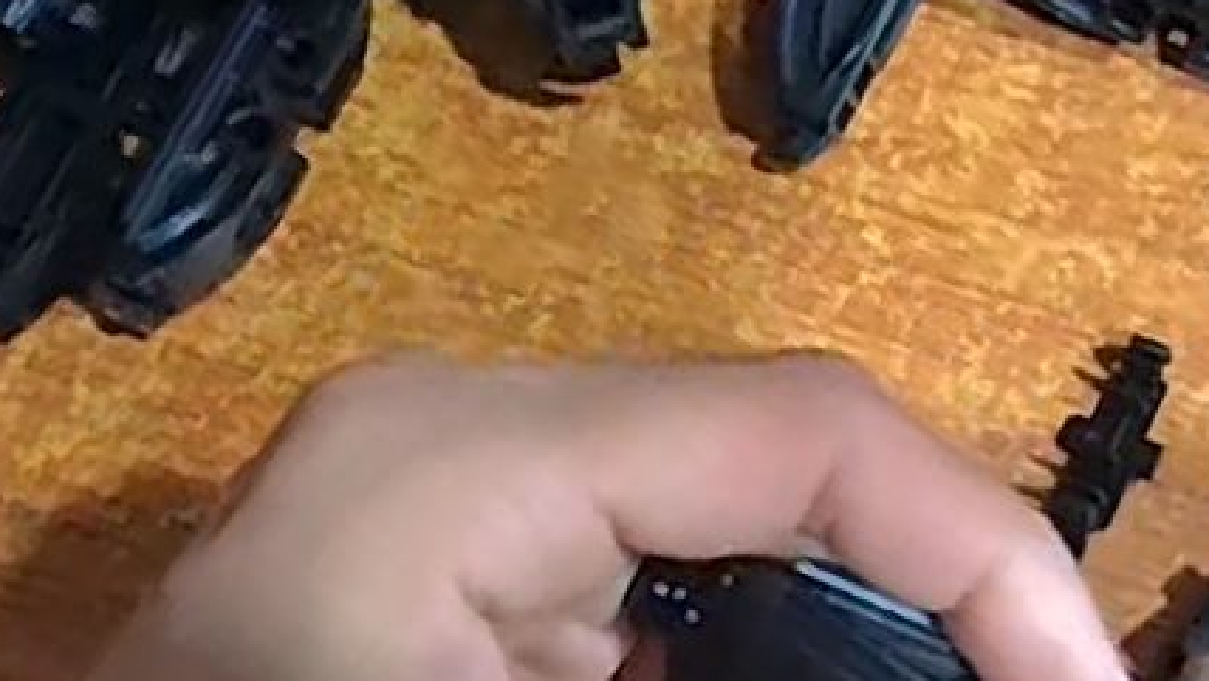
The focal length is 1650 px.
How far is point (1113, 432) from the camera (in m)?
0.239
